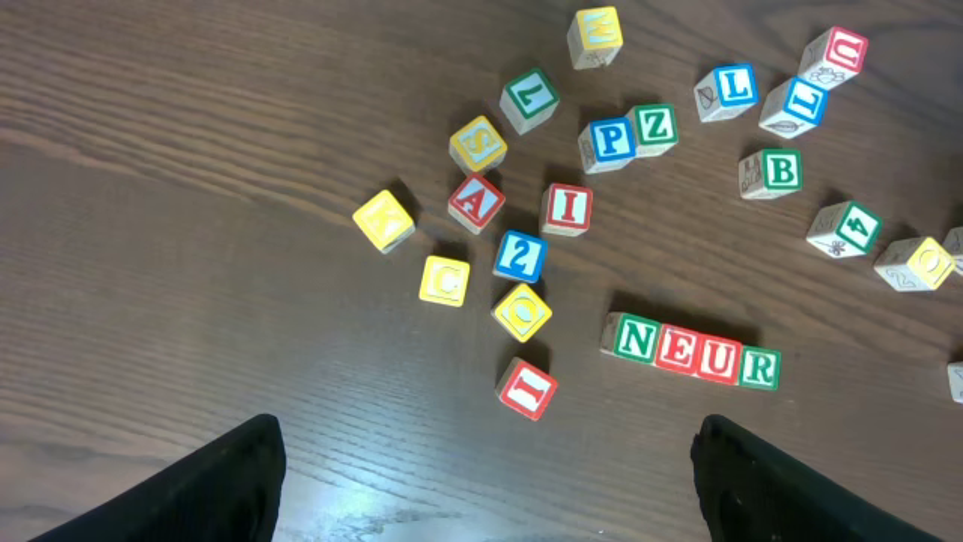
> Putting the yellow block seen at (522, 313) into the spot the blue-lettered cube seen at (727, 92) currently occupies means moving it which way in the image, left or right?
right
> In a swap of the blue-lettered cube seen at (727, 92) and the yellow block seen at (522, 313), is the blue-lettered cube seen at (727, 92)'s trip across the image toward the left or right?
left
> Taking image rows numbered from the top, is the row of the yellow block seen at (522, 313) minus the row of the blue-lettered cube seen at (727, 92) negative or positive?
positive
